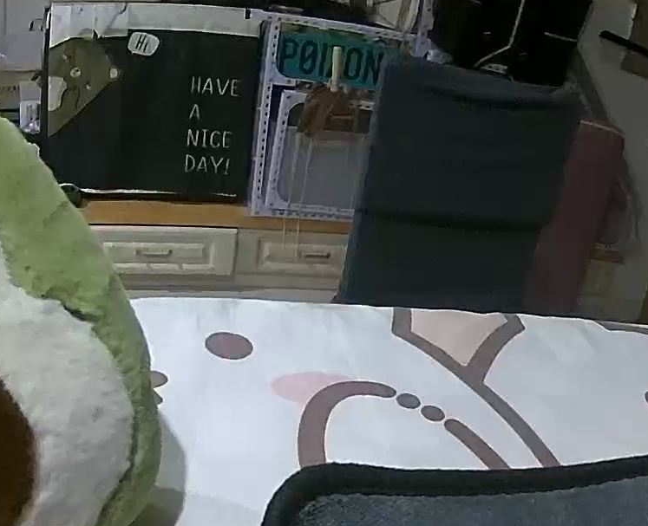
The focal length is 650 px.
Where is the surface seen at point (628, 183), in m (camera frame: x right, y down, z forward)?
(1.051, -0.319, 2.077)

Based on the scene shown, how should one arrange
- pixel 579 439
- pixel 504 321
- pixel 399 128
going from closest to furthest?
pixel 579 439, pixel 504 321, pixel 399 128

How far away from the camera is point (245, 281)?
6.321ft

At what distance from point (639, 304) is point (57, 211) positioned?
2.524 meters

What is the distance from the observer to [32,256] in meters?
0.164

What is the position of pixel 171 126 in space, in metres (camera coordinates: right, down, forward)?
(-0.417, -0.397, 1.770)

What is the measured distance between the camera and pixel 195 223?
1.823 metres

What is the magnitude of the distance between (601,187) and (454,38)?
0.605 m

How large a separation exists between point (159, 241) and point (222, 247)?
183 millimetres

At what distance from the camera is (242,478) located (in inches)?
9.28

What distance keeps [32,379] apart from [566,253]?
6.181 feet

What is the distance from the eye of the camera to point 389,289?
1076mm

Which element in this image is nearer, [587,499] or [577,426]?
[587,499]

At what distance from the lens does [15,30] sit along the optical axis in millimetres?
1860

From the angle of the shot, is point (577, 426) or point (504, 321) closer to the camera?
point (577, 426)

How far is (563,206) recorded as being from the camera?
1.789 metres

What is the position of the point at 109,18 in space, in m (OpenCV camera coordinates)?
(-0.555, -0.691, 1.616)

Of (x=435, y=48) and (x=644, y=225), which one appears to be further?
(x=644, y=225)

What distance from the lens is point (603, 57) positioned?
6.080 feet

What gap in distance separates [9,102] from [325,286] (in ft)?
3.748

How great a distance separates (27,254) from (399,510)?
0.124m

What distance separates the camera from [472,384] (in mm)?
327

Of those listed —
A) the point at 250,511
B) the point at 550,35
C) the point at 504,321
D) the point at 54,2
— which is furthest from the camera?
the point at 550,35
